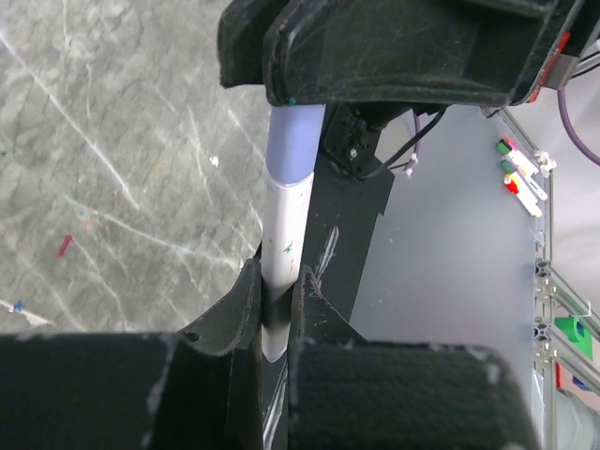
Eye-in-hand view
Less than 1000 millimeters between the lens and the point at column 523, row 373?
Yes.
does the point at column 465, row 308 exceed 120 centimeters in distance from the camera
No.
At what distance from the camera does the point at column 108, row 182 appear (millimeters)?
273 millimeters.
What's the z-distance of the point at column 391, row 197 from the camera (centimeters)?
45.9 centimeters.
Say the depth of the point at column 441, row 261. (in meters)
0.491 meters.
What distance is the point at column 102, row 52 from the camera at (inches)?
11.5 inches.
